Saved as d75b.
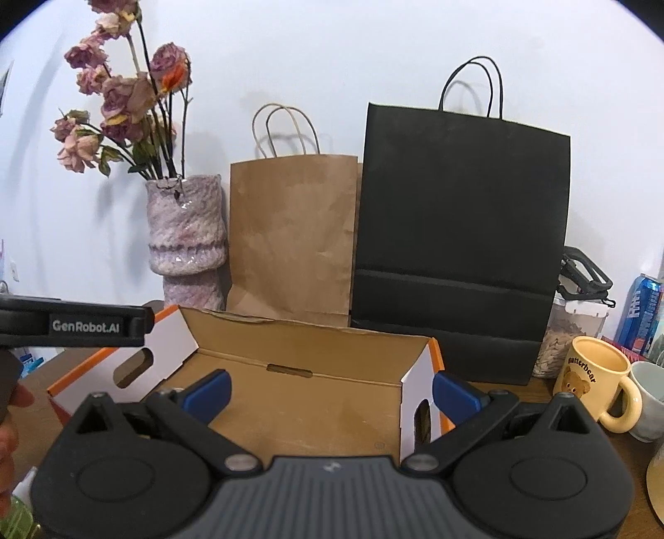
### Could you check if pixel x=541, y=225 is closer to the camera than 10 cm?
no

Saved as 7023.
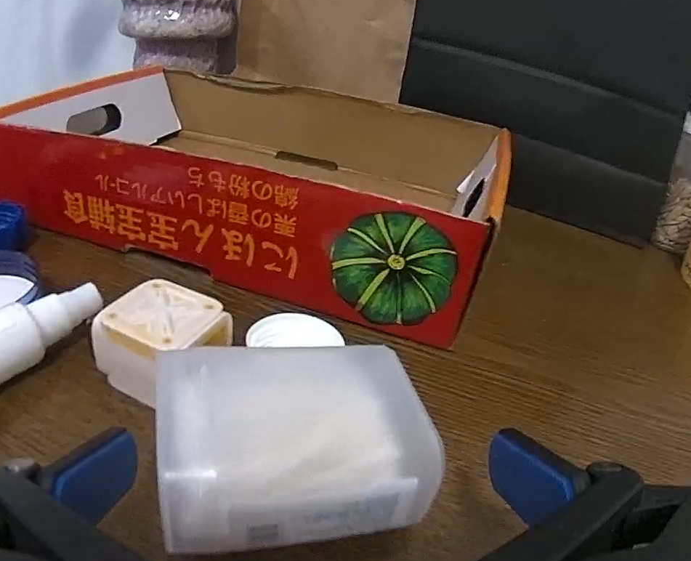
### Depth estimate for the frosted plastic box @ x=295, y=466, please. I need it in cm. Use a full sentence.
The picture puts the frosted plastic box @ x=295, y=466 at a depth of 13.9 cm.

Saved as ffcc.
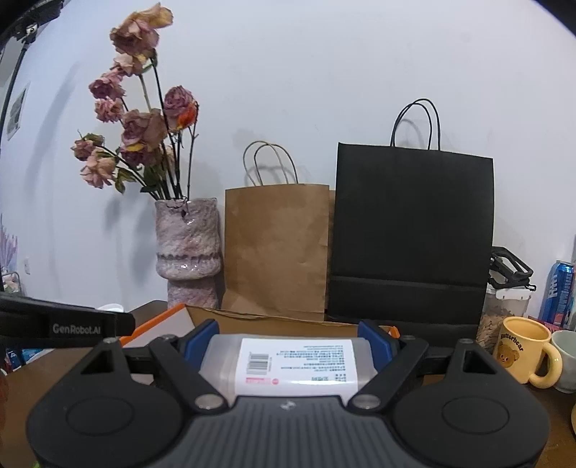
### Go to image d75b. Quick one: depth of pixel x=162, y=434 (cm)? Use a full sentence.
From the lens, pixel x=162, y=434 is about 7.1 cm away.

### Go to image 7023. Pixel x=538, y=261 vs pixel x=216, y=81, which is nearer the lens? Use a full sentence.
Looking at pixel x=538, y=261 and pixel x=216, y=81, what sits nearer the lens is pixel x=538, y=261.

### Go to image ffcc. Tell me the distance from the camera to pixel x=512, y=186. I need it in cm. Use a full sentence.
Relative to the camera, pixel x=512, y=186 sits at a depth of 38.1 cm.

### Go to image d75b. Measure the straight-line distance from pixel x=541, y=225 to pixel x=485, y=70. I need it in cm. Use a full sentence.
The Euclidean distance from pixel x=541, y=225 to pixel x=485, y=70 measures 23.7 cm.

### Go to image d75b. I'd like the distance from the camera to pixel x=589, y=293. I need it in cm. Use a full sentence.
Measured from the camera, pixel x=589, y=293 is 29.4 cm away.

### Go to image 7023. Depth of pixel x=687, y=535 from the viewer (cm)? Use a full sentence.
Judging by eye, pixel x=687, y=535 is 6.2 cm from the camera.

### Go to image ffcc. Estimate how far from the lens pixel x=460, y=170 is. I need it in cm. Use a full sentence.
The distance from the camera to pixel x=460, y=170 comes out to 32.0 cm.

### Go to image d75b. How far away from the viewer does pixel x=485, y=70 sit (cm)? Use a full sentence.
Looking through the camera, pixel x=485, y=70 is about 30.2 cm away.

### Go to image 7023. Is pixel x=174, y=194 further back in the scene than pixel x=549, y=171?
no

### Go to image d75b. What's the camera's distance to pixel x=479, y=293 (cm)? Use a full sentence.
The estimated depth of pixel x=479, y=293 from the camera is 33.4 cm.

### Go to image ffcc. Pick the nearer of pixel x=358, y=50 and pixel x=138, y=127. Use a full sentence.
Measured from the camera, the closer of pixel x=358, y=50 and pixel x=138, y=127 is pixel x=138, y=127.

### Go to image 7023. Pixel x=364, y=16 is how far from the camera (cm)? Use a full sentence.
The distance between the lens and pixel x=364, y=16 is 48.9 cm.

